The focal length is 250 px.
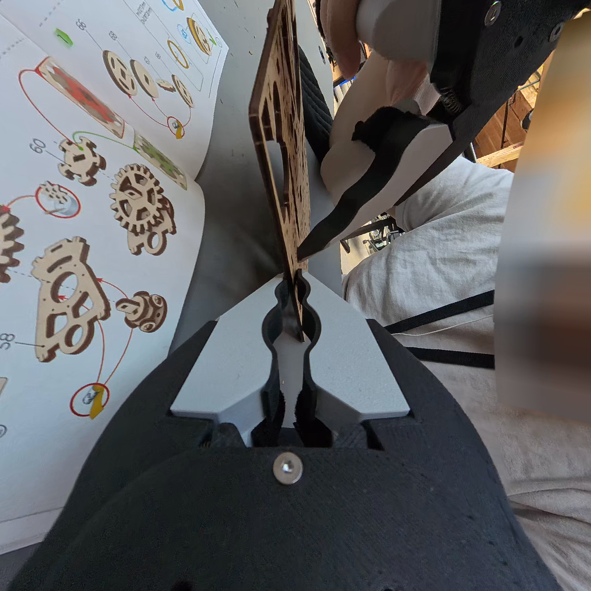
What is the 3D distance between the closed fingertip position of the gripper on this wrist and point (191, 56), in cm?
16.0

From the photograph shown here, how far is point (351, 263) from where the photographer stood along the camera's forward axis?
10.444ft

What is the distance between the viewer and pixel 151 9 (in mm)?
142

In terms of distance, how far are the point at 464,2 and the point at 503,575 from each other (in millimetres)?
158

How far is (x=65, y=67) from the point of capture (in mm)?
94

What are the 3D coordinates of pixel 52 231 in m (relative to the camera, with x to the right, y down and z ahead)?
(-0.071, -0.019, 0.072)

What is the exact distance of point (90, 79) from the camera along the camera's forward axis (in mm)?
101

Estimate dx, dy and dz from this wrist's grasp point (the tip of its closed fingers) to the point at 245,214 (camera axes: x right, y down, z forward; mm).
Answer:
(-36, -45, 30)

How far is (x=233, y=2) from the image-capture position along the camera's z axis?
0.769ft

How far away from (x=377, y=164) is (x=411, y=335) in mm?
245

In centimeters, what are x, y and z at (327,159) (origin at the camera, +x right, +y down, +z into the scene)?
(2.1, -9.0, 16.4)

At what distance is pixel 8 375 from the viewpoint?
0.064 metres

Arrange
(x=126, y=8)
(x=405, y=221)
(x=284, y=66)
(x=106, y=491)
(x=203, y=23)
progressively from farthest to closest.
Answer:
1. (x=405, y=221)
2. (x=203, y=23)
3. (x=126, y=8)
4. (x=284, y=66)
5. (x=106, y=491)

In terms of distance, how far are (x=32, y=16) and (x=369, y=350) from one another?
0.549 ft

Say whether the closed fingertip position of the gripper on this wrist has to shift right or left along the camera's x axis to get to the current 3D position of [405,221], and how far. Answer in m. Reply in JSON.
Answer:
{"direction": "right", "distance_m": 0.179}

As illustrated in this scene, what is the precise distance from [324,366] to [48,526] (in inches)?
3.51

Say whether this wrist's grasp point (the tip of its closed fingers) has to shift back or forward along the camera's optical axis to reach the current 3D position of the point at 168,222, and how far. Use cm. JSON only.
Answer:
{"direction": "back", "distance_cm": 4.9}

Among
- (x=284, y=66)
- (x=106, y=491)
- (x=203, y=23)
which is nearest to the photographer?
(x=106, y=491)

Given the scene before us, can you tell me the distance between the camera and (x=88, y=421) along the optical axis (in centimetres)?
7.8

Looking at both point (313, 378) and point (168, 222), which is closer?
point (313, 378)

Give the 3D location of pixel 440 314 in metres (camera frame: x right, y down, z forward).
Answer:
(0.176, 0.023, 0.302)

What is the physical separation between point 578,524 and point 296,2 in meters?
0.788

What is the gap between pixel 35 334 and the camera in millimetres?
68

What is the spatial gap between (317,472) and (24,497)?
0.263 feet

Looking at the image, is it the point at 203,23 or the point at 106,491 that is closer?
the point at 106,491

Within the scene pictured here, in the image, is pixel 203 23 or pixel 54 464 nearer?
pixel 54 464

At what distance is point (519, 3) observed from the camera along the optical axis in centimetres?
8.8
